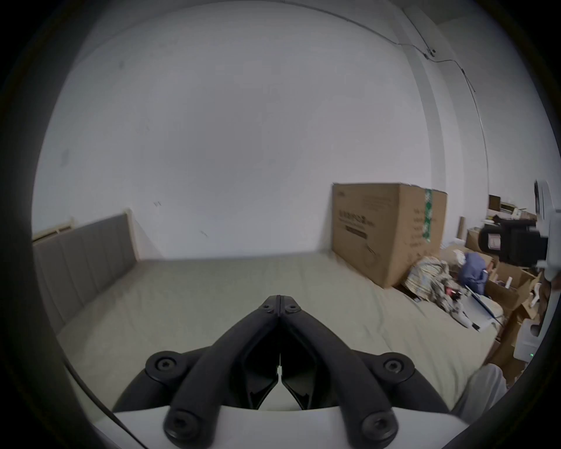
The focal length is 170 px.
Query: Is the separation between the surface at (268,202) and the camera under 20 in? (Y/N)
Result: N.
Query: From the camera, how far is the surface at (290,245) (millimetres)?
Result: Roughly 1175 mm.
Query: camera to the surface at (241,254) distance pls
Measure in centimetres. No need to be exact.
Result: Somewhere near 111 cm.
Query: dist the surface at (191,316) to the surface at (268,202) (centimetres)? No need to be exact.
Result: approx 81 cm
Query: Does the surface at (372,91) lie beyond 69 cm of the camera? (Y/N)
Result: Y.
